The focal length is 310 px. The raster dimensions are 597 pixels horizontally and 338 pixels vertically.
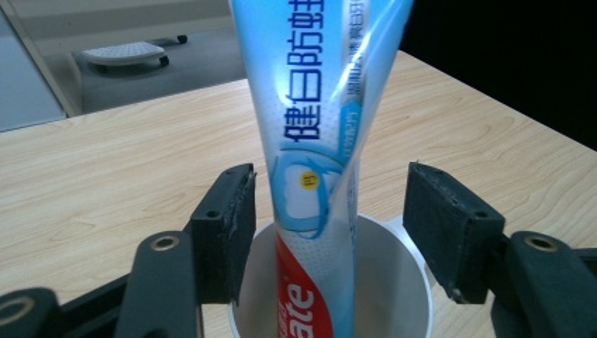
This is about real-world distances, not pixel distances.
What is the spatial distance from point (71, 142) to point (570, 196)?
0.506m

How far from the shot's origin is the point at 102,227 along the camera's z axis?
0.819ft

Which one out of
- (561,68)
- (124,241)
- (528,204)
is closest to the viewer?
(124,241)

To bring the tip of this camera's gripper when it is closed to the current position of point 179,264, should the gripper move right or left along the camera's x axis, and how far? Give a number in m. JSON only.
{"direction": "left", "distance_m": 0.033}

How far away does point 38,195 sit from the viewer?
27.4 cm

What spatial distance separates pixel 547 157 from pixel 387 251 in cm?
29.9

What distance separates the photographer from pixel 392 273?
0.135m

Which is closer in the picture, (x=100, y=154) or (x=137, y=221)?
(x=137, y=221)

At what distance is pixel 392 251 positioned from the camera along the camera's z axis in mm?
132

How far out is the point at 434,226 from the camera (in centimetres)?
8.6

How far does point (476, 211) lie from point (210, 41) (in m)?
2.338

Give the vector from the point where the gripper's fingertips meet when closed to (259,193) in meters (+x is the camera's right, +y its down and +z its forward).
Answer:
(-0.046, 0.015, 0.169)

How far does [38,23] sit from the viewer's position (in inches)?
42.90

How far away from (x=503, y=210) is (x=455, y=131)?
0.390ft

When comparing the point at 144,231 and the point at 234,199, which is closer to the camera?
the point at 234,199

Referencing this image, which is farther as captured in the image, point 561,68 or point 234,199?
point 561,68

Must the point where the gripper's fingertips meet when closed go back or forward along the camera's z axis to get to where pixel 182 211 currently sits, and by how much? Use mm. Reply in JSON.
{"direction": "forward", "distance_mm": 150}

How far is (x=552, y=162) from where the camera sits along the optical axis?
1.042 feet

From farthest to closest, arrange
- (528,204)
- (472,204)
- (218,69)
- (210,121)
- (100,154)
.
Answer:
1. (218,69)
2. (210,121)
3. (100,154)
4. (528,204)
5. (472,204)

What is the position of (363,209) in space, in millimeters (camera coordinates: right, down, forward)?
(57, 35, 269)

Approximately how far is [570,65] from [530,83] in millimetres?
86

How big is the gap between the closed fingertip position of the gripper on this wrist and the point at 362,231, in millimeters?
41

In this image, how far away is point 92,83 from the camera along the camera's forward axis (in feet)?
5.483

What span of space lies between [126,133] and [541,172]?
44.4cm

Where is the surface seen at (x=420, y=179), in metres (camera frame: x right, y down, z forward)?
(0.037, 0.003, 0.094)

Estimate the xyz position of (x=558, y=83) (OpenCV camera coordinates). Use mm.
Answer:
(553, -182, 646)

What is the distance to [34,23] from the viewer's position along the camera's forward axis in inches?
42.68
